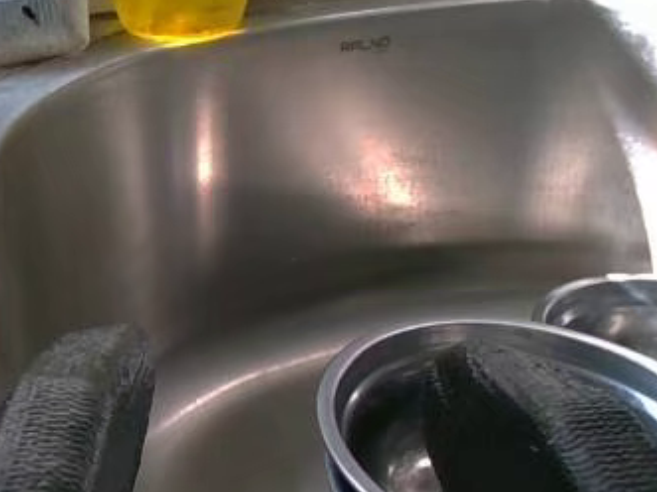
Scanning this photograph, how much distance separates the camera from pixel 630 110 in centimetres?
49.4

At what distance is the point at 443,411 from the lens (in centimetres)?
10.0

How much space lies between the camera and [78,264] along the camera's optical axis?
320 mm

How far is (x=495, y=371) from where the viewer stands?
90 mm

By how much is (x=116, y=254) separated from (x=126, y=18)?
13.7 centimetres

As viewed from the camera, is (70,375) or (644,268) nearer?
(70,375)

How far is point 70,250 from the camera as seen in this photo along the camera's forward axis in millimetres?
316

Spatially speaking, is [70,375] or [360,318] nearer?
[70,375]

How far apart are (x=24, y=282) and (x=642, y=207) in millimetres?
394

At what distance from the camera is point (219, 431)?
40.2cm

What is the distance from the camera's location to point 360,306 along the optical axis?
0.48 metres

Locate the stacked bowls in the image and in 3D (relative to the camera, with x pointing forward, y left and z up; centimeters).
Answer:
(397, 435), at (32.5, -2.7, -7.6)

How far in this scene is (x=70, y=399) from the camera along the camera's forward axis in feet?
0.24

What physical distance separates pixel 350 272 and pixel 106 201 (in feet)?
0.58

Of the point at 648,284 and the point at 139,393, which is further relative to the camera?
the point at 648,284

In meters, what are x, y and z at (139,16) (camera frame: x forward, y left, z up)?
(0.412, 0.097, 0.118)

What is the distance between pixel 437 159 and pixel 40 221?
0.27m

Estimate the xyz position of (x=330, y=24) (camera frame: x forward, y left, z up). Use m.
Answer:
(0.452, 0.000, 0.121)
